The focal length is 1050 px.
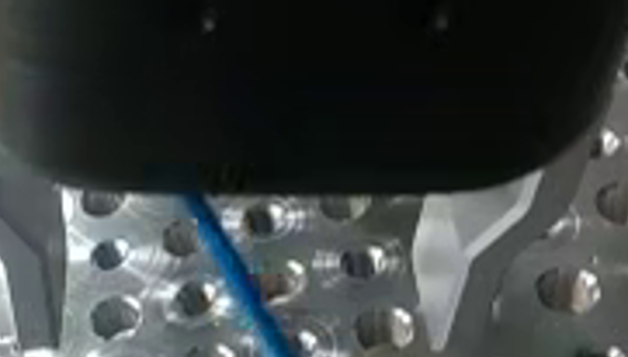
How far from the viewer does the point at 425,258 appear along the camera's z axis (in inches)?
6.52

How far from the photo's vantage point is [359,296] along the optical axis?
0.173 m

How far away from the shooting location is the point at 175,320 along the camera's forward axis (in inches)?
6.84

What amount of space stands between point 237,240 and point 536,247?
49 mm

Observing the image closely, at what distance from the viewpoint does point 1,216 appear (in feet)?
0.438

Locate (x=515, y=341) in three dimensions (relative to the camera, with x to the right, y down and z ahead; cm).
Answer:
(3.0, 2.5, 16.4)

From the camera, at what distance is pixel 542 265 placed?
0.173 m

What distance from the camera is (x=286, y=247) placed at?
0.182 meters

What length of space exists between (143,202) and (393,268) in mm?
48

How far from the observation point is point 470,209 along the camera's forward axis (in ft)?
0.485

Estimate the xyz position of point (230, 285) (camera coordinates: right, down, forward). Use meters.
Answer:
(-0.014, 0.018, 0.174)

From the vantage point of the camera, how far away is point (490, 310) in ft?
0.551

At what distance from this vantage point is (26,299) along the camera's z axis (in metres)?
0.149

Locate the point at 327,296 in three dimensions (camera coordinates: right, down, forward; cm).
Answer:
(0.2, 1.9, 17.4)
